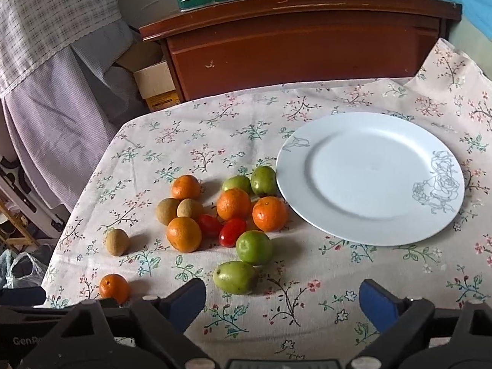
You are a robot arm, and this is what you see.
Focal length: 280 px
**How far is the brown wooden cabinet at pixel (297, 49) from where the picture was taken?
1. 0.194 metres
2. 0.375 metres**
2

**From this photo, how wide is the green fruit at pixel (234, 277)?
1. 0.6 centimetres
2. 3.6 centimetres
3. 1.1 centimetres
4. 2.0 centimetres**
2

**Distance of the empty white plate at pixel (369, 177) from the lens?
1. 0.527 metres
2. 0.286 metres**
2

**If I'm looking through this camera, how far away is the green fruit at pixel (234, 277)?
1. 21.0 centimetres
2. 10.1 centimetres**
1

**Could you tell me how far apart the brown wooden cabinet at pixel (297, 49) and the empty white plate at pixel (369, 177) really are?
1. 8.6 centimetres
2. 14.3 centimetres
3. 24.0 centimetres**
3

